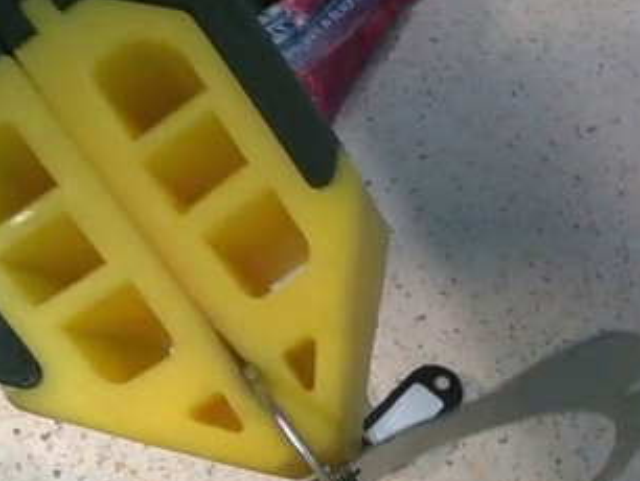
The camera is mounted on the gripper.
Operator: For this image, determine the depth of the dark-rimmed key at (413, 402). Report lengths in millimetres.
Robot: It's about 304 mm away.
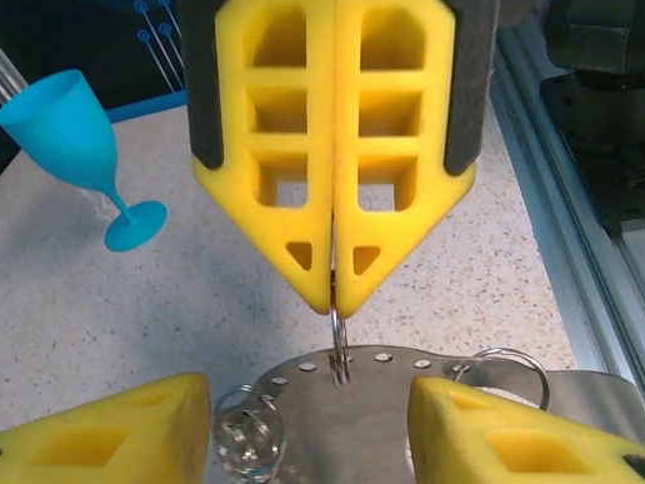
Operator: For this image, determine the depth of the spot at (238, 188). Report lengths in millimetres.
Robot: It's about 85 mm away.
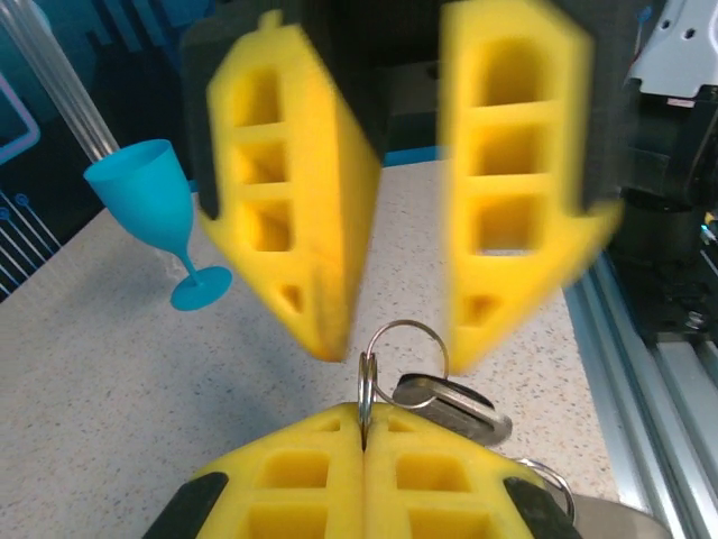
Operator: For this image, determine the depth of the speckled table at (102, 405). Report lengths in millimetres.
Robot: It's about 401 mm away.
